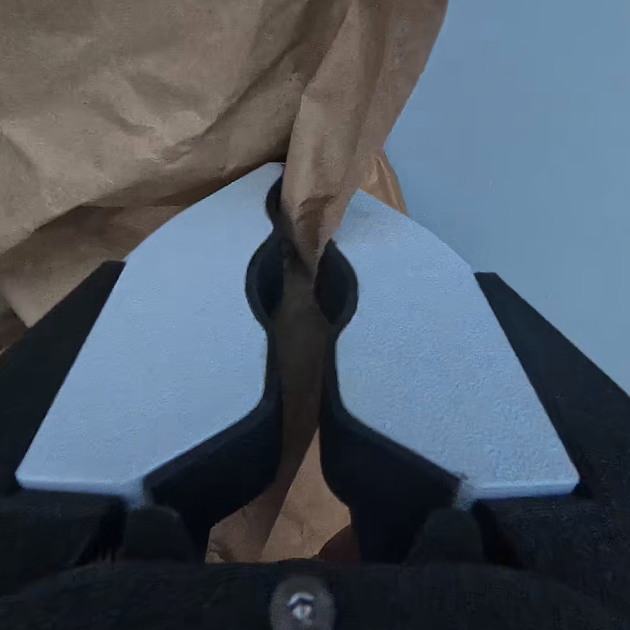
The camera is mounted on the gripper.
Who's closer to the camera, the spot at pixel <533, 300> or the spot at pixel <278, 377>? The spot at pixel <278, 377>.
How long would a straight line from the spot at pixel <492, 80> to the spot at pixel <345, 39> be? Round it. About 32 centimetres.
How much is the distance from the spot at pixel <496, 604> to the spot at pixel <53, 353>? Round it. About 6 centimetres.
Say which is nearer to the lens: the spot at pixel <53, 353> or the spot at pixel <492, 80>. The spot at pixel <53, 353>.
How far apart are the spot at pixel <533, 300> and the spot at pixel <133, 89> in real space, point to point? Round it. About 32 centimetres.
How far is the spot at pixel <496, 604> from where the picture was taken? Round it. About 6 centimetres.
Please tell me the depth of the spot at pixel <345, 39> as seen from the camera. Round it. About 9 centimetres.
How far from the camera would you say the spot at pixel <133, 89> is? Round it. About 10 centimetres.
